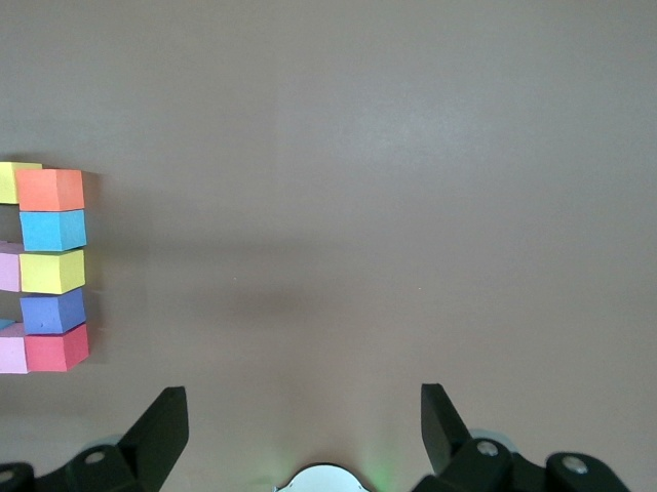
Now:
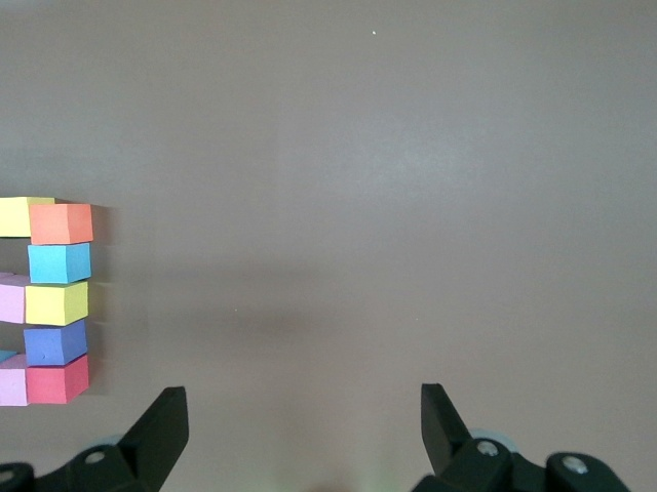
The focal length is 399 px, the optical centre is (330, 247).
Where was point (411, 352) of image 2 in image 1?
[413, 321]
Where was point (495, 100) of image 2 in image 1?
[506, 59]
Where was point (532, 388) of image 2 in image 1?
[534, 358]
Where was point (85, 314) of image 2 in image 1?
[82, 282]
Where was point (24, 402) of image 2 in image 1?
[24, 370]
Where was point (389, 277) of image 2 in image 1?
[392, 245]
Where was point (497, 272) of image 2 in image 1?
[502, 240]
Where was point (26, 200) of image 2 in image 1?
[11, 165]
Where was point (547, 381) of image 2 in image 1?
[549, 351]
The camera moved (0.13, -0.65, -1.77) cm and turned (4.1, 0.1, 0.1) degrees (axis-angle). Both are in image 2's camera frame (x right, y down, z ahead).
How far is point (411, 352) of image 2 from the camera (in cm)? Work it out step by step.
Same point in image 1: (413, 321)
Lens distortion: small
Without the rotation = (413, 321) rotated by (-4.1, -0.1, -0.1) degrees = (414, 351)
Parallax in x = 414 − 411 = 3 px, too small to triangulate
Depth by eye ≈ 67.7 cm
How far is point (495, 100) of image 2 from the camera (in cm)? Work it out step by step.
Same point in image 1: (506, 59)
Lens distortion: small
Without the rotation = (506, 59) rotated by (-4.1, -0.1, -0.1) degrees = (500, 93)
Parallax in y = 93 − 100 = -7 px, too small to triangulate
Depth by eye ≈ 63.1 cm
